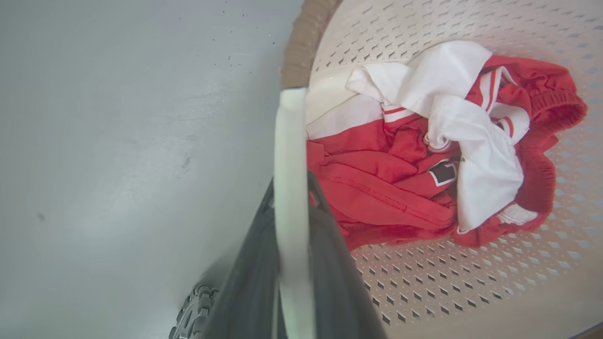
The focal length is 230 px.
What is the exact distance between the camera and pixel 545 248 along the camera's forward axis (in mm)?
228

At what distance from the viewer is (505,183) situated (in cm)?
21.6

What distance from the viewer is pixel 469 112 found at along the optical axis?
0.21m

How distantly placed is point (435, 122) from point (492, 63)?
0.09m

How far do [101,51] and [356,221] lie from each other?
0.36m

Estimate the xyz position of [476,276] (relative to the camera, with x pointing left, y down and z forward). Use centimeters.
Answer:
(-18.2, 11.8, 22.9)

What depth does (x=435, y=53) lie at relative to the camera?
212mm

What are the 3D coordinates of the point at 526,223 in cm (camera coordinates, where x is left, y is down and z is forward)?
(-23.1, 6.3, 22.4)

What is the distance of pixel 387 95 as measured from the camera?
0.24 m

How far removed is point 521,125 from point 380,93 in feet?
0.46

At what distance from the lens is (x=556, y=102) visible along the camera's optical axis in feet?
0.68

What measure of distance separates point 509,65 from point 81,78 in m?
0.48

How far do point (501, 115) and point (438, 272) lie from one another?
175mm

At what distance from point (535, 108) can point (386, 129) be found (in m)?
0.15

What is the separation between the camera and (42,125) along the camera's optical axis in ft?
0.94

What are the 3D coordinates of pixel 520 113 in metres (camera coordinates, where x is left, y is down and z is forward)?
(-0.220, -0.048, 0.220)

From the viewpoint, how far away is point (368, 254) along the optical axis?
24.6 cm

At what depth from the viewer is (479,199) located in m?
0.21
